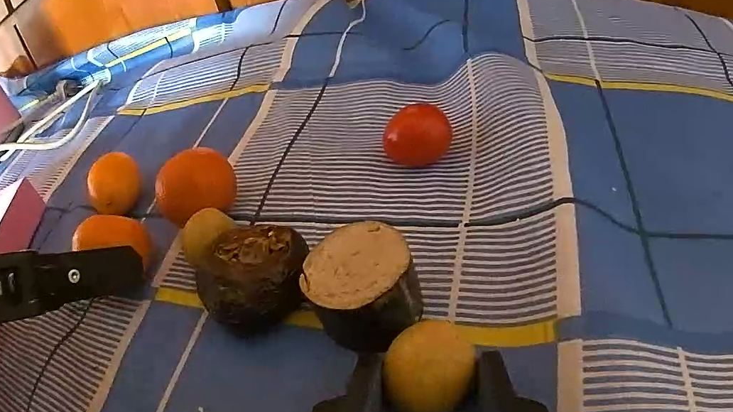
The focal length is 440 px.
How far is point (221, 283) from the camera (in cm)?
13.8
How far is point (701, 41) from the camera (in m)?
0.234
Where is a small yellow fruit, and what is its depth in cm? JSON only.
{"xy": [428, 362], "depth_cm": 11.1}
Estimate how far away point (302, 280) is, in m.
0.130
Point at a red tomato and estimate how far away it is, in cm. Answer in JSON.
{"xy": [416, 138], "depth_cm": 18.1}
